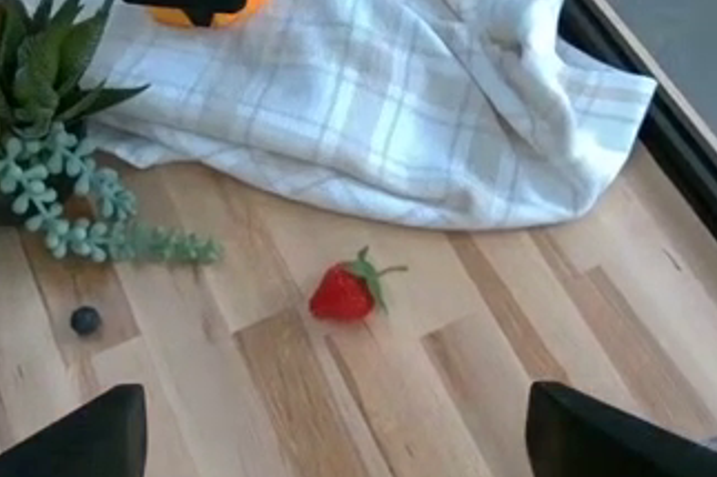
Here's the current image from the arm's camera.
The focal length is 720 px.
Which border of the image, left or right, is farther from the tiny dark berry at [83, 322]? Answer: right
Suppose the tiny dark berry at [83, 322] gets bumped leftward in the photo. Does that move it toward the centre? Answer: no
